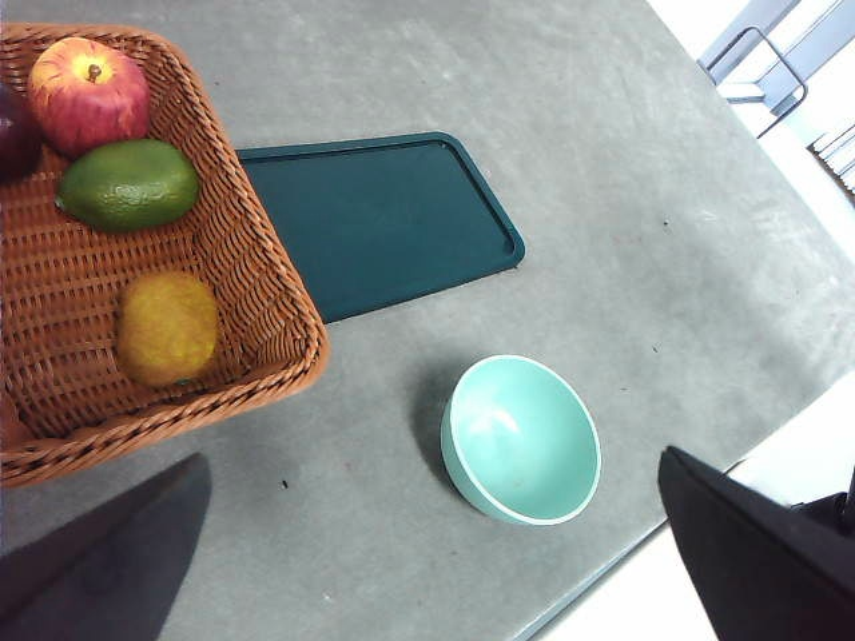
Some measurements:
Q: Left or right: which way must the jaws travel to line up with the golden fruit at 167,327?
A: left
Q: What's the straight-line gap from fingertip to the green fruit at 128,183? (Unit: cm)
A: 33.2 centimetres
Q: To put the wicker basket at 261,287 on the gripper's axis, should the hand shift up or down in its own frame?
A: down
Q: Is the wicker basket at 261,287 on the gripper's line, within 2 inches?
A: no
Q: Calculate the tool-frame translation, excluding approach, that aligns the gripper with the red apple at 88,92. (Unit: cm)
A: left: 21.2 centimetres, up: 7.2 centimetres
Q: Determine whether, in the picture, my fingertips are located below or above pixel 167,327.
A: below
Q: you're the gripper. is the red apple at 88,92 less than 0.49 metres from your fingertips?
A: yes
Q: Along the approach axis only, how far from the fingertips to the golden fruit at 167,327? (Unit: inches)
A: 8.3 inches
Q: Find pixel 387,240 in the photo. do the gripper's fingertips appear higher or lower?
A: lower
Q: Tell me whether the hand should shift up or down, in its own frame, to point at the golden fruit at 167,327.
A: down
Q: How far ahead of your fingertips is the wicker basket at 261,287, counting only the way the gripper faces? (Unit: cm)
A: 26.9 centimetres
